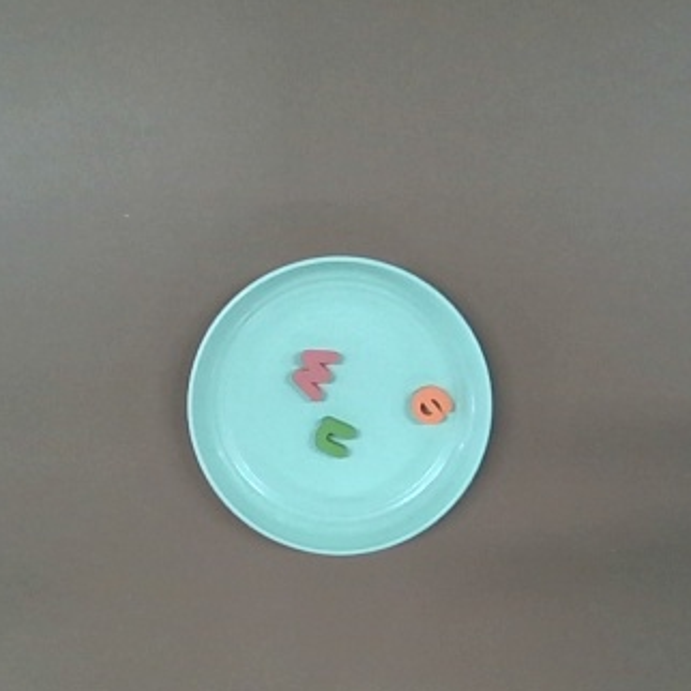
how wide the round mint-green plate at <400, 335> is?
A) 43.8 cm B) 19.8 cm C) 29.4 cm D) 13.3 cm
B
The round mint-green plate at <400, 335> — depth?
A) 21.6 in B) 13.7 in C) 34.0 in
A
